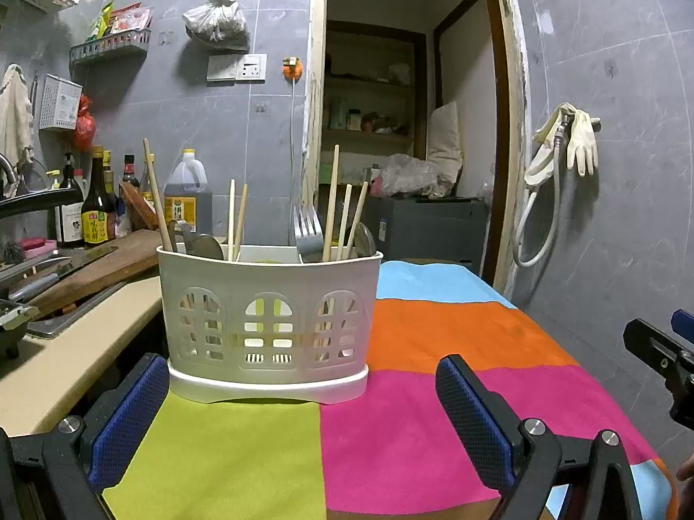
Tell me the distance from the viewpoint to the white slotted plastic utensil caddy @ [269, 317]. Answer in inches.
9.3 in or so.

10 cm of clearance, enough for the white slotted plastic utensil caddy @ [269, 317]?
nope

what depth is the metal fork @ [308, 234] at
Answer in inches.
11.8 in or so.

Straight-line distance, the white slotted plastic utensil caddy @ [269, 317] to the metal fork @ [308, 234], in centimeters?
Looks like 9.8 cm.

